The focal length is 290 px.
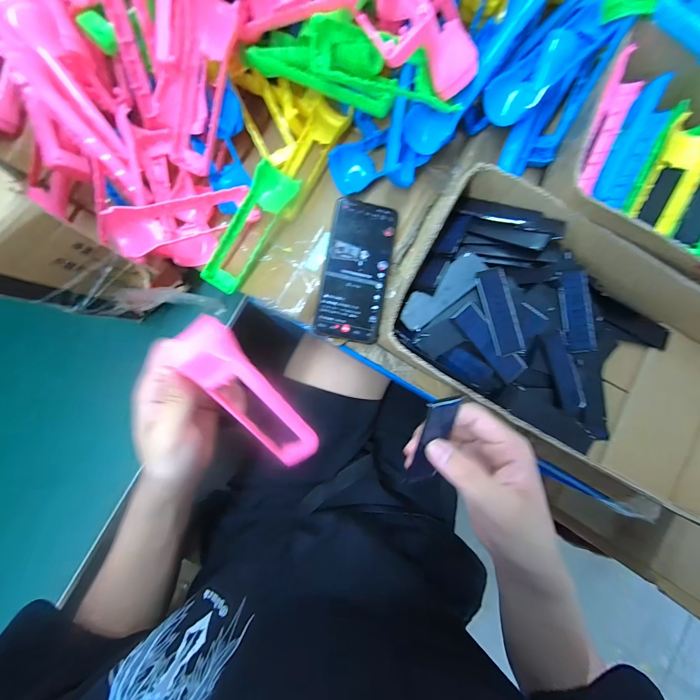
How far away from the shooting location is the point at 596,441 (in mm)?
354

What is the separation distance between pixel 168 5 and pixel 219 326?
317mm

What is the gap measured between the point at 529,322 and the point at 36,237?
1.444 ft

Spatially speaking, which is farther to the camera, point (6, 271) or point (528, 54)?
point (528, 54)

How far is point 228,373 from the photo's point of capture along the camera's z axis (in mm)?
231

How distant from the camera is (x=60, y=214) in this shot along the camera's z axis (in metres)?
0.37

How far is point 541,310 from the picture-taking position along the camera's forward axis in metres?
0.32

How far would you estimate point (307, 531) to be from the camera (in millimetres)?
337

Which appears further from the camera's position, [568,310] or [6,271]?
[568,310]

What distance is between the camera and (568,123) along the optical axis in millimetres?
341

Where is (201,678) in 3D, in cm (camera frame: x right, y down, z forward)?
(-10.7, 23.7, 21.3)

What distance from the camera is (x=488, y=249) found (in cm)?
31.7

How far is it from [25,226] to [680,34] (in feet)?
2.02

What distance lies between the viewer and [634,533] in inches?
19.32

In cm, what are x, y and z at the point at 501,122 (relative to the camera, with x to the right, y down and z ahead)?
(16.7, -25.0, 32.4)

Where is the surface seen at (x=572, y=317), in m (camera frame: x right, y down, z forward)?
(0.249, -0.036, 0.330)

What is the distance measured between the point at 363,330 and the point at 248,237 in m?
0.19

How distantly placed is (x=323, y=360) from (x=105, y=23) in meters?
0.41

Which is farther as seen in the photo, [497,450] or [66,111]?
[66,111]

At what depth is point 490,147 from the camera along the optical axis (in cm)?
37.7

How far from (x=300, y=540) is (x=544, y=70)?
580mm
